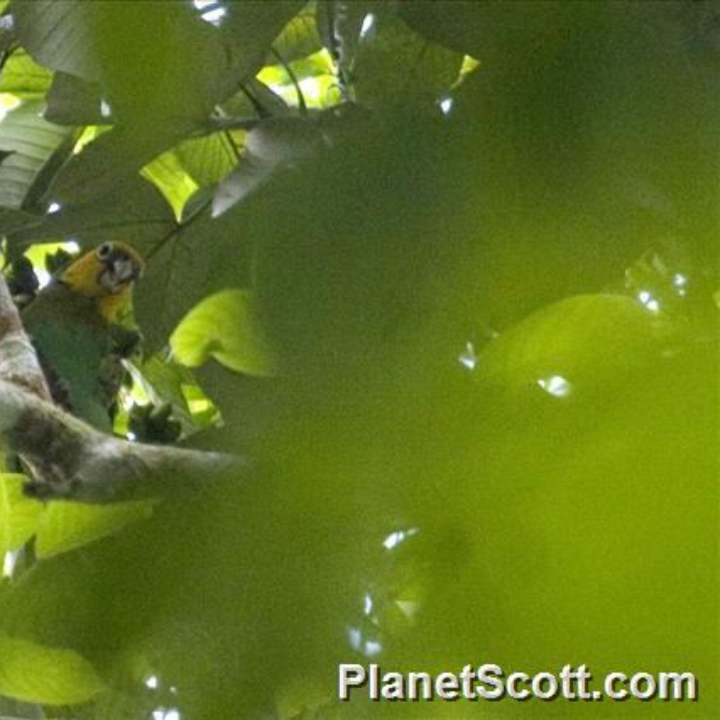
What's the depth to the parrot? 163.6cm
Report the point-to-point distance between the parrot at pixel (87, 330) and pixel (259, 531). 86.9cm
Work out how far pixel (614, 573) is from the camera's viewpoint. 73.9cm
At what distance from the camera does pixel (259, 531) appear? 78.1cm
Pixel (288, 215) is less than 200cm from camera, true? yep
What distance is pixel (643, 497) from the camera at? 73.8cm
